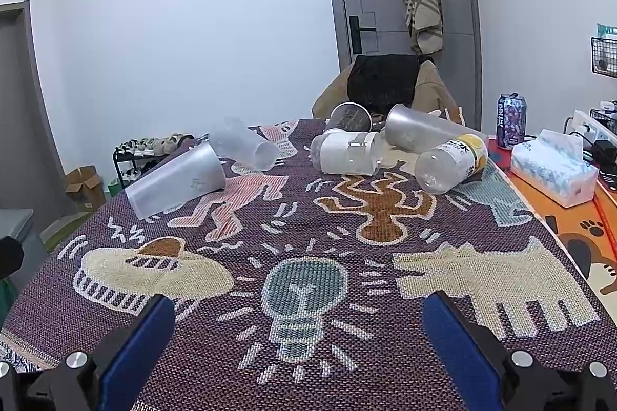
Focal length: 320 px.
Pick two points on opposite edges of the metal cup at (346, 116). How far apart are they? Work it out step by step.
True size ≈ 8.3 cm
Edges: (330, 115), (371, 118)
Size in the image = √((371 - 330)² + (118 - 115)²) = 41 px
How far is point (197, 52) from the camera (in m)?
1.821
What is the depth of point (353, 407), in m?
0.174
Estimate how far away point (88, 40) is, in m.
1.816
